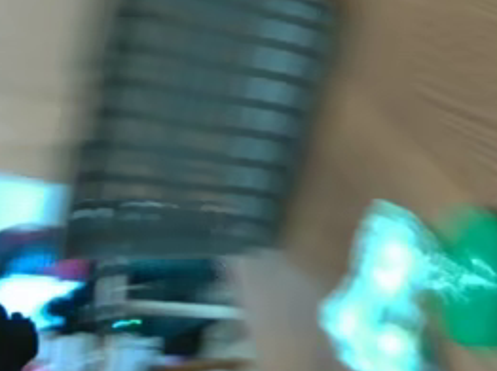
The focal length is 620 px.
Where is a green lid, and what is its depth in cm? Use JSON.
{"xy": [488, 301], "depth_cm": 27.0}
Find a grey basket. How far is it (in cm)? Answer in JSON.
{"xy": [215, 59], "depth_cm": 67.4}
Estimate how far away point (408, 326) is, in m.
0.467
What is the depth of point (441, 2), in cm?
54.4
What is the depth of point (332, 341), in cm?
59.8
